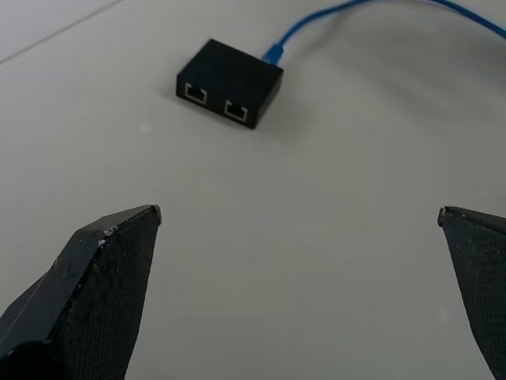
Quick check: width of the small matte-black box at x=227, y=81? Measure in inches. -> about 2.0 in
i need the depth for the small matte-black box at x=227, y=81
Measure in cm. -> about 23.1 cm
